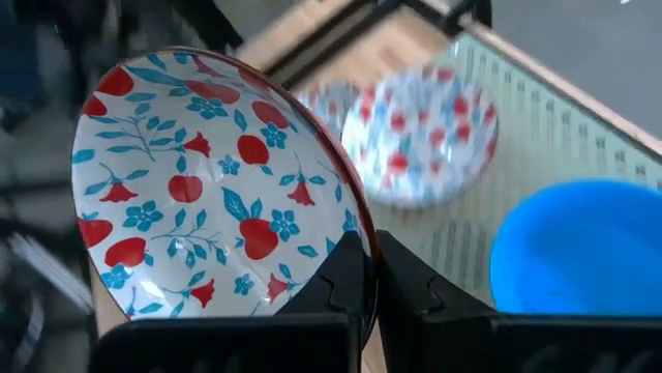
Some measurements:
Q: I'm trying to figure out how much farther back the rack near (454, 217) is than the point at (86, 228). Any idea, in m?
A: The rack near (454, 217) is 0.132m farther back.
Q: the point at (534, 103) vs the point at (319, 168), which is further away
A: The point at (534, 103) is the farther one.
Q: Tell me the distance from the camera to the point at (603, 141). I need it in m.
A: Roughly 0.253m from the viewpoint.
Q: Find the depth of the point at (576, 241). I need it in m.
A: Its depth is about 0.218m.
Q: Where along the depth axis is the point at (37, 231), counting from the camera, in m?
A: About 0.554m.
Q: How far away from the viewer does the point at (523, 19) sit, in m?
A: Close to 1.410m.
